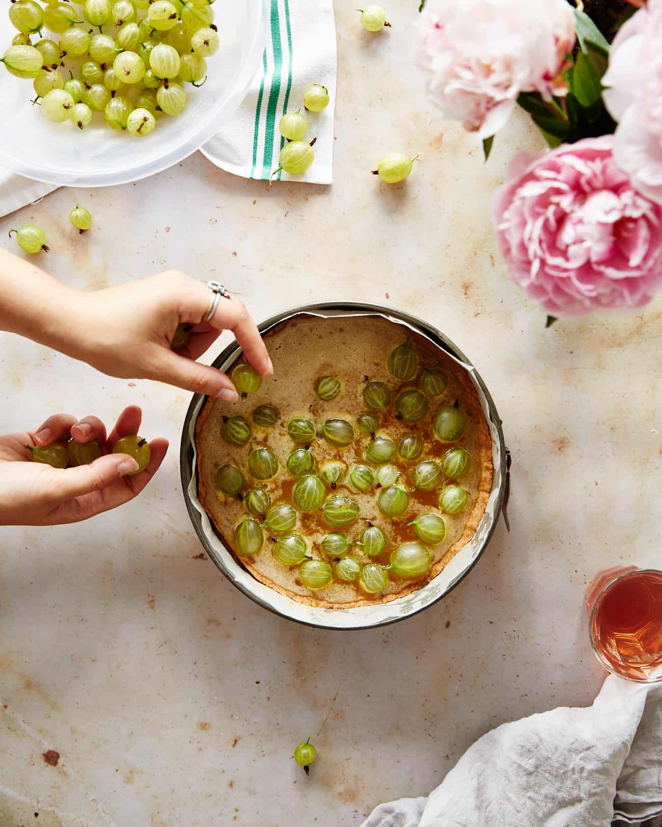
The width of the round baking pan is 0.22 m.
